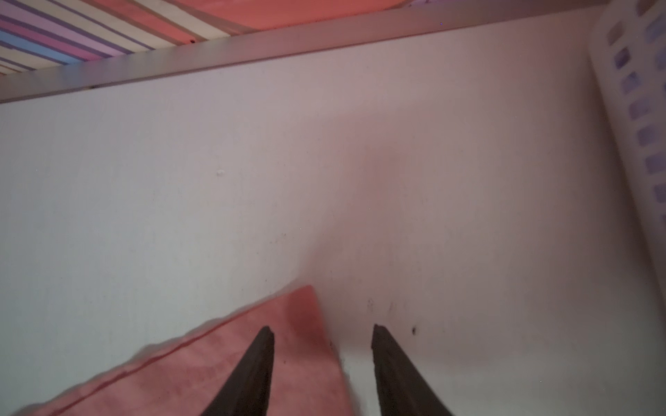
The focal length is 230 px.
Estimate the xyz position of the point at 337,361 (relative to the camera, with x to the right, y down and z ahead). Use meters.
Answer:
(0.008, 0.068, 0.110)

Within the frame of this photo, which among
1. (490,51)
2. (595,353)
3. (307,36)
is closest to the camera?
(595,353)

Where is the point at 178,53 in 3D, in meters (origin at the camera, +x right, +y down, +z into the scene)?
(-0.100, -0.101, 0.164)

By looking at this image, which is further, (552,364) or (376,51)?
(376,51)

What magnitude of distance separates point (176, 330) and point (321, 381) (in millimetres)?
78

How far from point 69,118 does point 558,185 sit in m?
0.281

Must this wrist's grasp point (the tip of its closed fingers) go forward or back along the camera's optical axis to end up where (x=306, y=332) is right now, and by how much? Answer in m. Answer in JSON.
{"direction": "forward", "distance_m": 0.019}

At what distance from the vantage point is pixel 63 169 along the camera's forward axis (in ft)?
0.477

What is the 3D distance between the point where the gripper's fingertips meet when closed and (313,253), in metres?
0.037

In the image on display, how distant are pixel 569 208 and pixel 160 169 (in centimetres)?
21.2

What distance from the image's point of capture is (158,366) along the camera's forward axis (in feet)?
0.392

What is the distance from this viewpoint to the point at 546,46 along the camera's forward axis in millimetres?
121

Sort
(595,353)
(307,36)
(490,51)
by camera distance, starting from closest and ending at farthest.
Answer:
(595,353), (490,51), (307,36)

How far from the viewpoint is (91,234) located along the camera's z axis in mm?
136

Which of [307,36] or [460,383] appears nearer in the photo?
[460,383]

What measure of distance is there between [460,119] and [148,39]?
0.209m

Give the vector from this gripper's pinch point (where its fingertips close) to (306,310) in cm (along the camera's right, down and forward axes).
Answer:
(-0.6, -0.3, 2.1)

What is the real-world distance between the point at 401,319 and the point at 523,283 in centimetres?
5.7

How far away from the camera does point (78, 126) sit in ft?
0.487

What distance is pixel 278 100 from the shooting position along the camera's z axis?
0.135 meters

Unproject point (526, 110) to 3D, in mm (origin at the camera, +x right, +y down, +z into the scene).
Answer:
(104, -46, 117)

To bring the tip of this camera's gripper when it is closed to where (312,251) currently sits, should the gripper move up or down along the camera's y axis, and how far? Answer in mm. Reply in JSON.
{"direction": "up", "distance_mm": 29}

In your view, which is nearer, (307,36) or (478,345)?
(478,345)

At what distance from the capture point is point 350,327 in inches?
4.40

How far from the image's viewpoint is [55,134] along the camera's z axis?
150 mm

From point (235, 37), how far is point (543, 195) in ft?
0.657

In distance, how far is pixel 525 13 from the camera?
13.0cm
